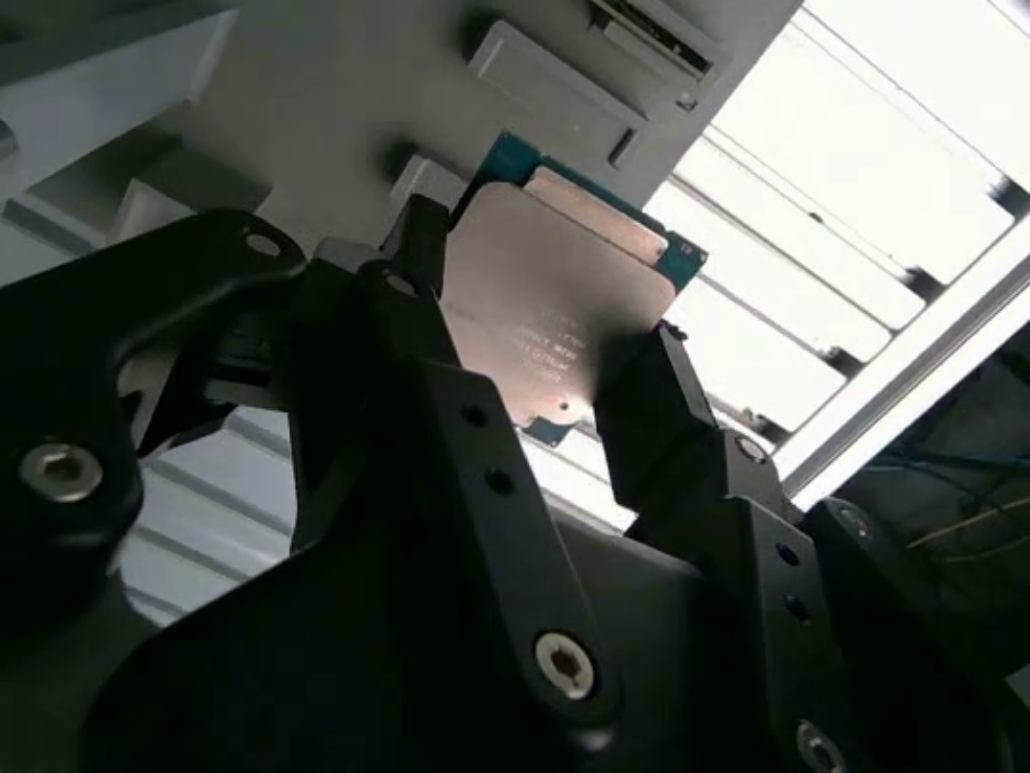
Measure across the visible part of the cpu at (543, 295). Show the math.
Physical size ≈ 3.9 cm
Edge pixels: (447, 236), (622, 344)
Apparent size = √((622 − 447)² + (344 − 236)²) = 206 px
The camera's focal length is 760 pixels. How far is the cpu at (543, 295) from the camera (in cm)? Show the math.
Depth = focal length × physical size ÷ apparent size = 760 × 3.9 ÷ 206 = 14.4 cm
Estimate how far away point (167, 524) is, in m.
0.34
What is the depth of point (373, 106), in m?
0.24
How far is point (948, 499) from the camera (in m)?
1.35
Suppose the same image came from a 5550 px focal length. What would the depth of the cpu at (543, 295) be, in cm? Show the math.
Depth = focal length × physical size ÷ apparent size = 5550 × 3.9 ÷ 206 = 105.1 cm
